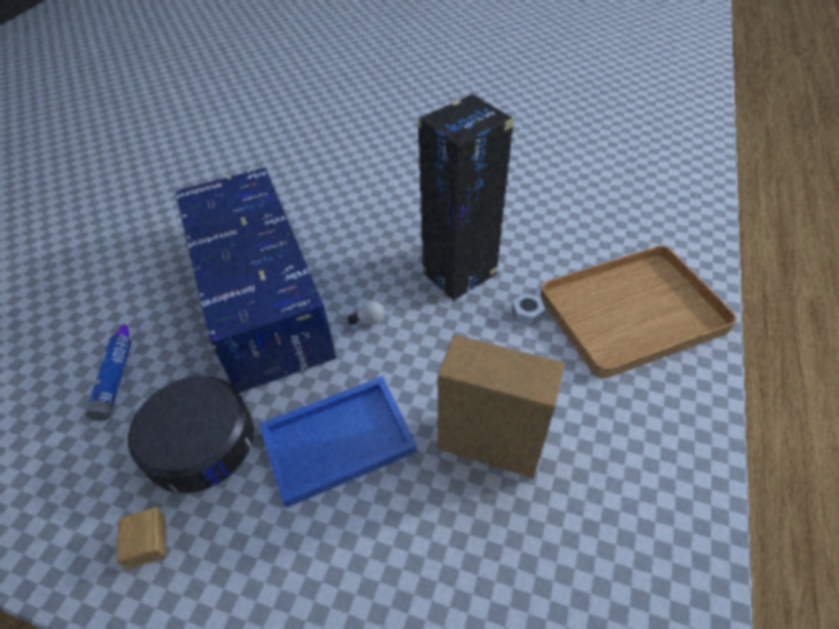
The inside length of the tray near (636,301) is 14 centimeters.
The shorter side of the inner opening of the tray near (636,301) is 10 centimeters.
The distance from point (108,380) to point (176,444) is 11 centimeters.
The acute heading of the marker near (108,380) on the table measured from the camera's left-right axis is 84°.
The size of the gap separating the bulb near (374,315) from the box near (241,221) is 2 centimeters.
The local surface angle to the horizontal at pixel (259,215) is 0°.
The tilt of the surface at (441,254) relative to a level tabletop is 90°.
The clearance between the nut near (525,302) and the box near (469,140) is 4 centimeters.
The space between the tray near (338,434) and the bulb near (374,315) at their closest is 6 centimeters.
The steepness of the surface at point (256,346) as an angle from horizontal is 90°.
